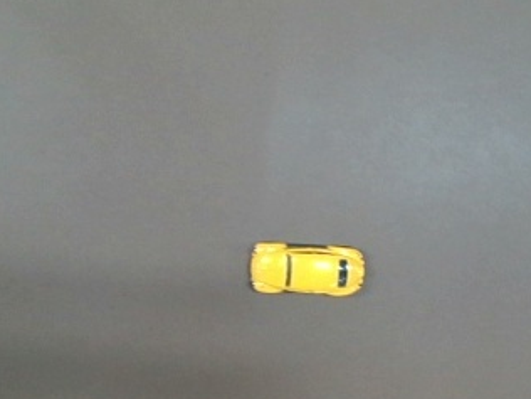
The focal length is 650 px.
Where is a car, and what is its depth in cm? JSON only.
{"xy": [306, 270], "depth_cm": 58.6}
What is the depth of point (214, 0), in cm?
59.3
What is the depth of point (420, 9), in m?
0.588
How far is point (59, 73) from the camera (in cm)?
60.6
